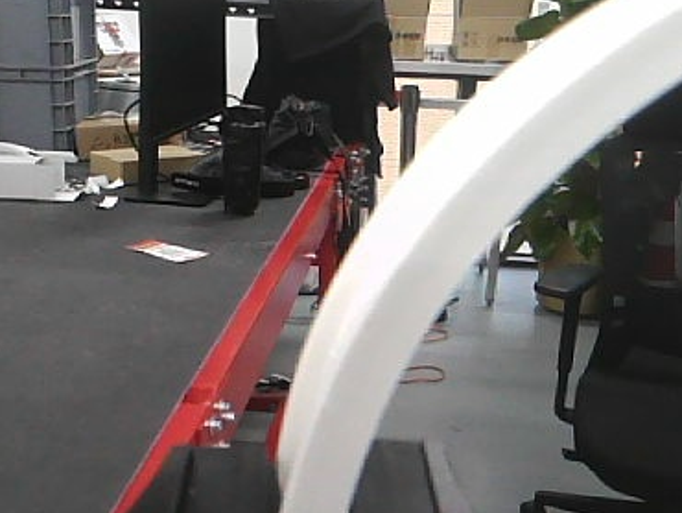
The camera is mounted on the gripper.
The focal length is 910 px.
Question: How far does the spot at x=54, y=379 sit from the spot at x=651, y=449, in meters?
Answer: 1.15 metres.

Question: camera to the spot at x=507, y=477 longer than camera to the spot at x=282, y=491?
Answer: Yes.

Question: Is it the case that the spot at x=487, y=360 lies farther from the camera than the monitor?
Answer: Yes.

